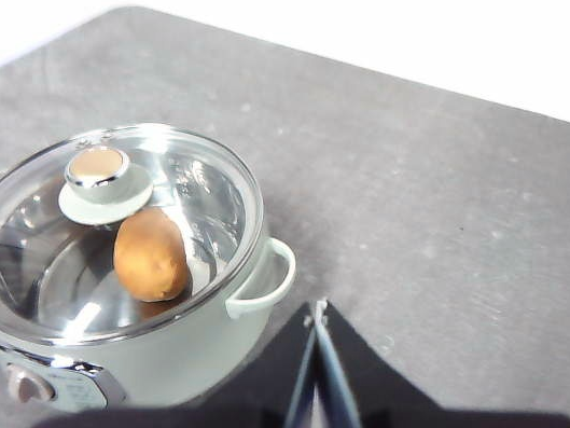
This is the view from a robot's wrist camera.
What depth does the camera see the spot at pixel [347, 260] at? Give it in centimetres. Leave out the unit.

54.3

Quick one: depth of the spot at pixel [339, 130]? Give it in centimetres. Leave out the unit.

70.9

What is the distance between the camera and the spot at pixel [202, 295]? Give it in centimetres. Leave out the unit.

35.2

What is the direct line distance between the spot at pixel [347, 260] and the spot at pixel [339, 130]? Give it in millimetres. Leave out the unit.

241

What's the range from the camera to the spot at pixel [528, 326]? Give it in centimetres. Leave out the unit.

47.2

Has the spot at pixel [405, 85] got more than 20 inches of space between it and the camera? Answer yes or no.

yes

